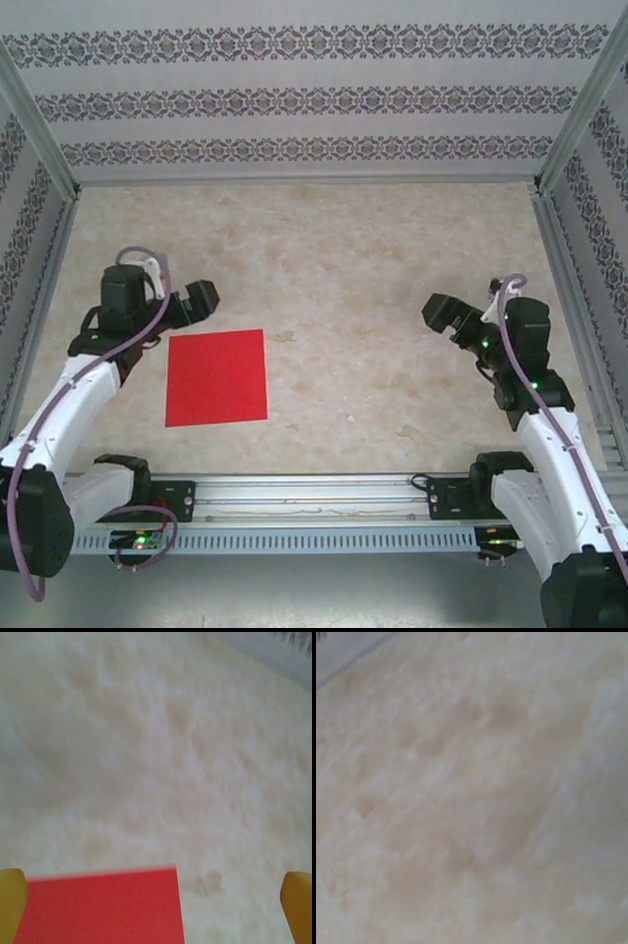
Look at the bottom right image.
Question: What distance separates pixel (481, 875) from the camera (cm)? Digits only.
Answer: 29.7

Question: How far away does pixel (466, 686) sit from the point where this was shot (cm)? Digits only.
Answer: 40.8

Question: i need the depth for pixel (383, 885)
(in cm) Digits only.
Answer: 34.5

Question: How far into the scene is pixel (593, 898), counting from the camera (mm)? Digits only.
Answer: 249

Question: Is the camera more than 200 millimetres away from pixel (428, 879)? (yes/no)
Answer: Yes.

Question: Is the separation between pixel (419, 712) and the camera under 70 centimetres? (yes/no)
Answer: Yes.

